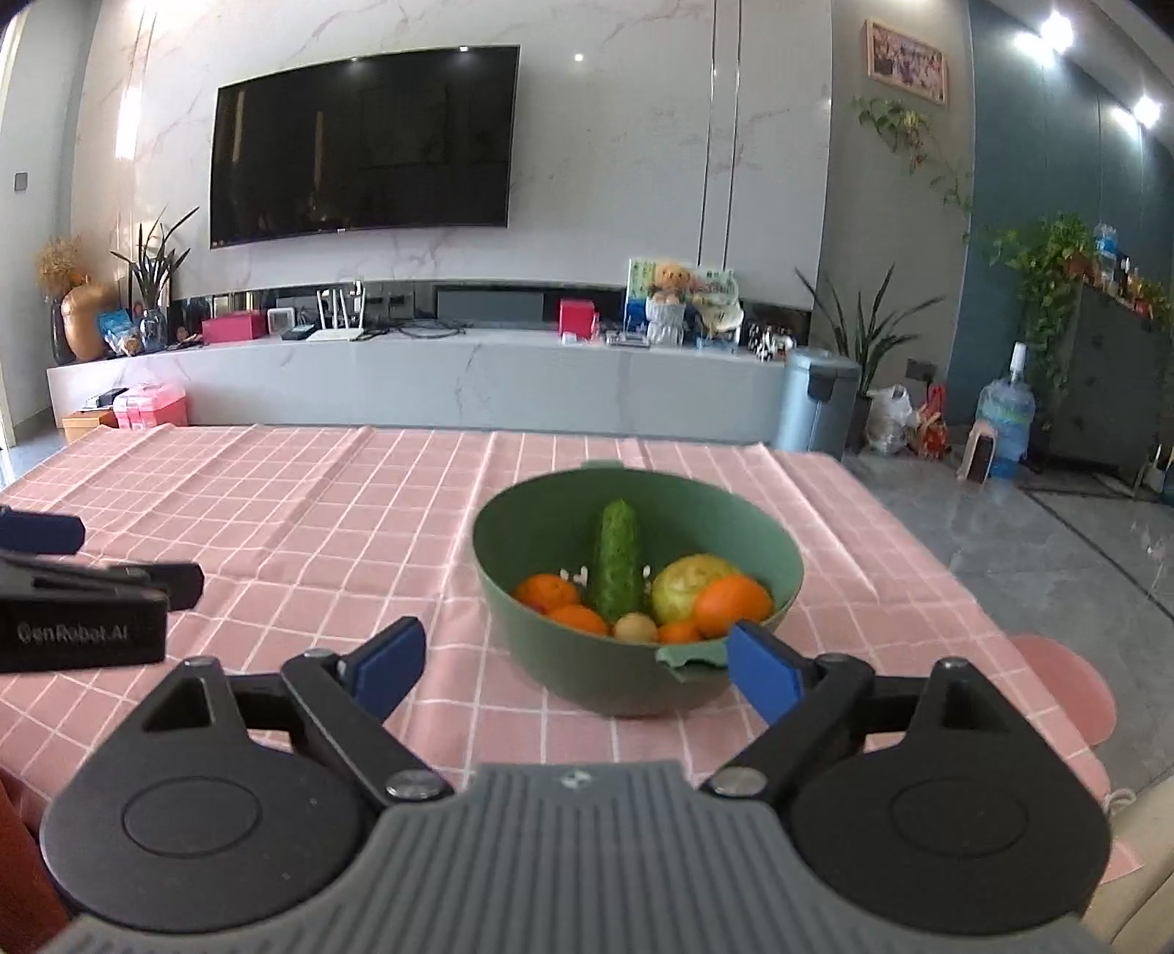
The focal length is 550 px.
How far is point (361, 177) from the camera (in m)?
1.581
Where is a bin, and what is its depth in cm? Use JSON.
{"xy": [819, 401], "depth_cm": 147.1}
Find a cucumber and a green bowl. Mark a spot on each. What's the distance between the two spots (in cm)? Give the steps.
Cucumber: pixel (618, 569), depth ~ 33.8 cm
Green bowl: pixel (514, 558), depth ~ 36.0 cm
Offset across the image ~ 6.7 cm
Depth offset = 36.0 - 33.8 = 2.2 cm
Distance = sqrt(offset across the image**2 + depth offset**2) = sqrt(6.7**2 + 2.2**2) = 7.1 cm
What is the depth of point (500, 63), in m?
1.411
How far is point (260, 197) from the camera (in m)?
1.571
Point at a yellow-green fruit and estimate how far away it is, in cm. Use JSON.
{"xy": [687, 588], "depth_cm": 31.3}
